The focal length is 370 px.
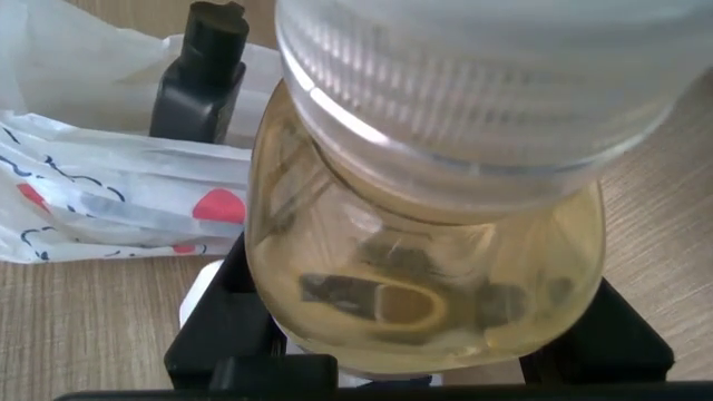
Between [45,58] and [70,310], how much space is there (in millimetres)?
173

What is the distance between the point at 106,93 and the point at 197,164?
15.5 cm

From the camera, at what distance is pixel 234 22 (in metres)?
0.200

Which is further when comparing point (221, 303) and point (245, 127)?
point (245, 127)

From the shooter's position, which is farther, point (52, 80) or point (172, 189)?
point (52, 80)

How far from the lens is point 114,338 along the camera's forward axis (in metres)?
0.186

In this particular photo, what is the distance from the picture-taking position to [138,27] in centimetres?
37.2

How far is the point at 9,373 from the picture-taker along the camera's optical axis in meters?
0.158

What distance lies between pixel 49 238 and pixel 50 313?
38mm

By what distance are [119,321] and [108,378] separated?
29 mm

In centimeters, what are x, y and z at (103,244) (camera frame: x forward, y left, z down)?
(19.7, 13.9, 2.5)

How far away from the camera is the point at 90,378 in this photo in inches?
6.71

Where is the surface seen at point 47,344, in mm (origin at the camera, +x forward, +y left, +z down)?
(171, 147, 69)

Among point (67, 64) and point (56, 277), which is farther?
point (67, 64)

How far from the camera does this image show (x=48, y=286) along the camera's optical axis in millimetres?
186

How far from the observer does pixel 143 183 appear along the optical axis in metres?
0.179

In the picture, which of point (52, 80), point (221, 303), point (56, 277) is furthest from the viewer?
point (52, 80)

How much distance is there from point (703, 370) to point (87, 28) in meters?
0.519

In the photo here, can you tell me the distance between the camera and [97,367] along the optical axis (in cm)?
17.4

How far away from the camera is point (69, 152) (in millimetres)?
163

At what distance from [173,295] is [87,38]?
0.199 m

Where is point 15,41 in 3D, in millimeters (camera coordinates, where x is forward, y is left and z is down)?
(206, 197, -92)

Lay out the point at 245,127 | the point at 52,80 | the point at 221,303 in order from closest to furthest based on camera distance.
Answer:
the point at 221,303
the point at 52,80
the point at 245,127
